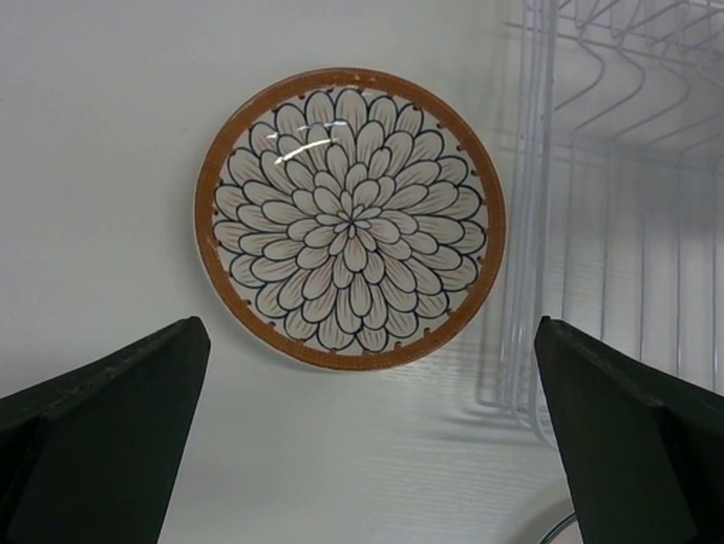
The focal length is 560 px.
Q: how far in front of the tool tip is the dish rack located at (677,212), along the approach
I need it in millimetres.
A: Approx. 234 millimetres
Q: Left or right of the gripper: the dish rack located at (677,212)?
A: Right
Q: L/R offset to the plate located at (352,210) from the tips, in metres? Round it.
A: Left 0.02 metres
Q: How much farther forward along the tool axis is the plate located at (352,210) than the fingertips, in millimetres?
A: Approx. 197 millimetres
